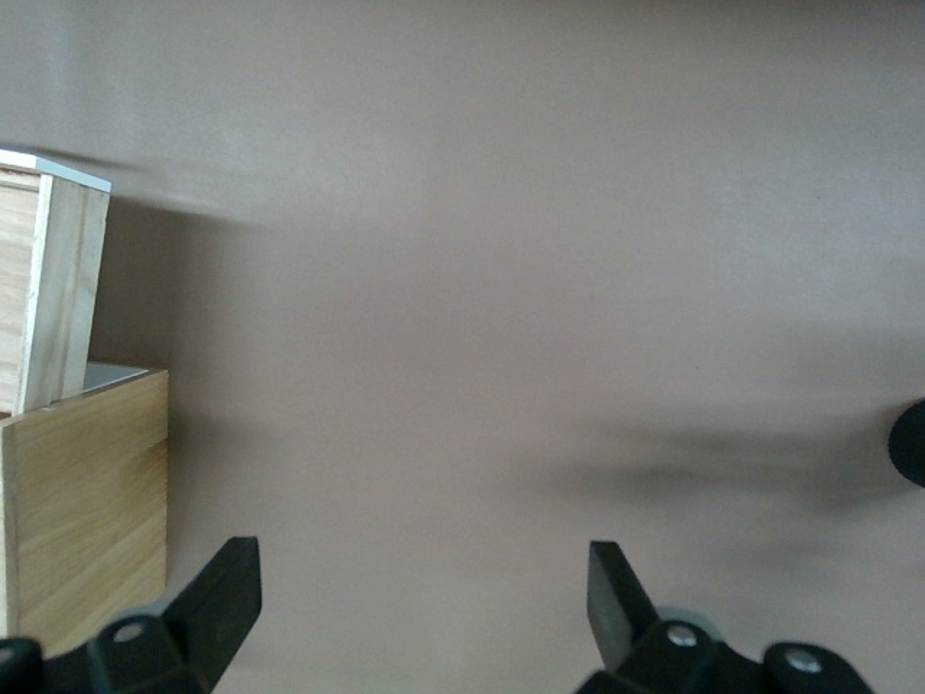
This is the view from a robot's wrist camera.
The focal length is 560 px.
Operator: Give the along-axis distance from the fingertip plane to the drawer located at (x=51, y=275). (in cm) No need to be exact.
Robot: 27 cm.
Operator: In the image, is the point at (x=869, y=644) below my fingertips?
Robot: Yes.
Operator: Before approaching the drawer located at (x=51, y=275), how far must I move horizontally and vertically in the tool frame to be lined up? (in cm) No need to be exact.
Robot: Left by 30 cm, up by 9 cm.
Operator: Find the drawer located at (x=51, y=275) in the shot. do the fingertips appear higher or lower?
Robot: Lower.
